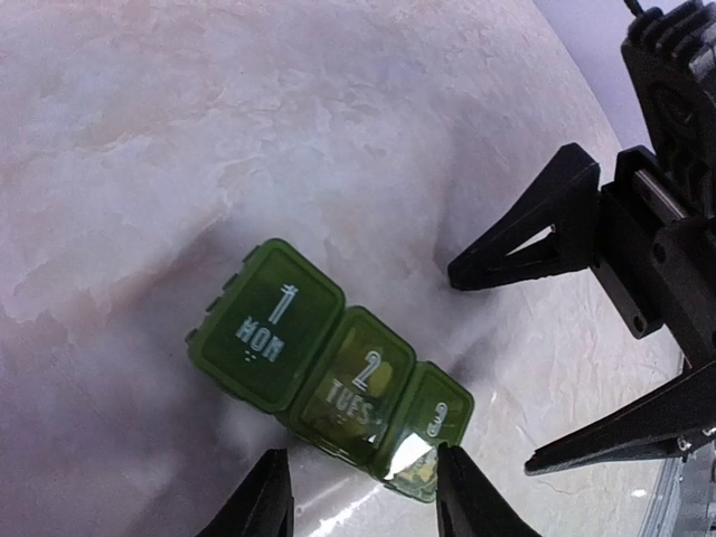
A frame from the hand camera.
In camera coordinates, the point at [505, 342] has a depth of 7 inches.
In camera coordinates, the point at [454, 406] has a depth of 5 inches.
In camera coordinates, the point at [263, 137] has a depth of 5 inches.
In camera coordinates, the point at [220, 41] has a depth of 5 inches.
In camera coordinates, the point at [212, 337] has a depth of 3 inches.
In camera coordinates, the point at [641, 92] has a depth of 3 inches.
